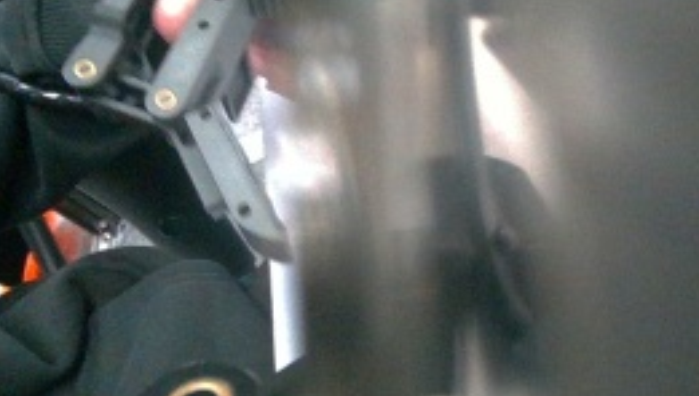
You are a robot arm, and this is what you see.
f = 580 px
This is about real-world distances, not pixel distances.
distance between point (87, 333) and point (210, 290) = 6.9 centimetres
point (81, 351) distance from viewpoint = 31.4 centimetres
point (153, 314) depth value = 31.0 centimetres
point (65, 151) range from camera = 32.7 centimetres
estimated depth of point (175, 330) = 29.6 centimetres
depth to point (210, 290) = 31.6 centimetres
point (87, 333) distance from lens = 32.4 centimetres
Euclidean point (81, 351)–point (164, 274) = 5.4 centimetres
